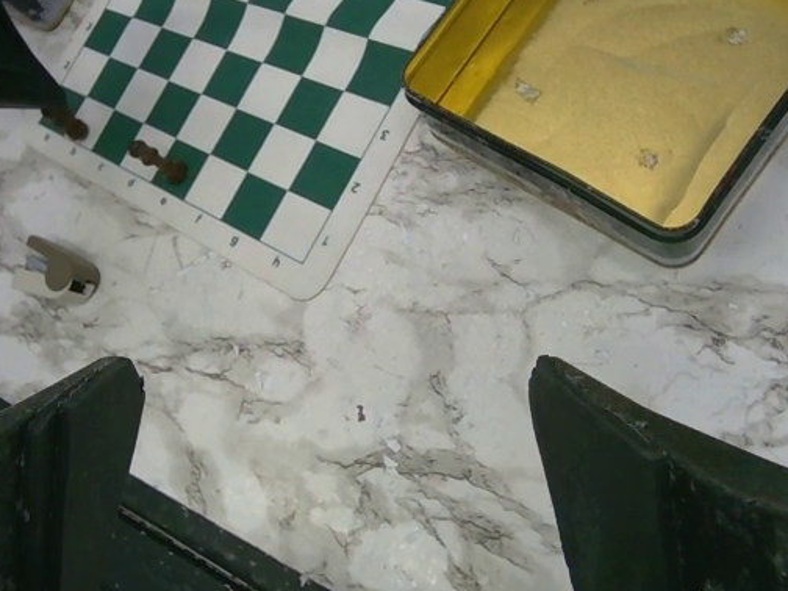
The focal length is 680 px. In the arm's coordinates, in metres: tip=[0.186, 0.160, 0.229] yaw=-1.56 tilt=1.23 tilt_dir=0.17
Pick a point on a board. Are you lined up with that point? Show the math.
Board: at (233, 61)
Going straight down, the gripper lands at: (524, 450)
Gap right in the image ≈ -0.180 m
Gap up in the image ≈ 0.277 m
Image right, in the arm's axes = (cos(yaw), sin(yaw)) = (cos(-1.56), sin(-1.56)) = (0.011, -1.000)
Image up, in the arm's axes = (-sin(yaw), cos(yaw)) = (1.000, 0.011)
Move = gap right * image right + gap up * image up = -0.180 * (0.011, -1.000) + 0.277 * (1.000, 0.011) = (0.275, 0.183) m
Target = tip + move = (0.186, 0.160) + (0.275, 0.183) = (0.461, 0.343) m
Distance to move = sqrt(0.275^2 + 0.183^2) = 0.330 m
Lined up (within 0.02 m)? 0.330 >= 0.02, so no
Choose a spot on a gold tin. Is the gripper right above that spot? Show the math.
Gold tin: at (643, 35)
Going straight down, the gripper lands at: (524, 450)
Gap right in the image ≈ 0.084 m
Gap up in the image ≈ 0.212 m
Image right, in the arm's axes = (cos(yaw), sin(yaw)) = (cos(-1.56), sin(-1.56)) = (0.011, -1.000)
Image up, in the arm's axes = (-sin(yaw), cos(yaw)) = (1.000, 0.011)
Move = gap right * image right + gap up * image up = 0.084 * (0.011, -1.000) + 0.212 * (1.000, 0.011) = (0.213, -0.082) m
Target = tip + move = (0.186, 0.160) + (0.213, -0.082) = (0.399, 0.078) m
Distance to move = sqrt(0.213^2 + (-0.082)^2) = 0.228 m
Lined up (within 0.02 m)? 0.228 >= 0.02, so no
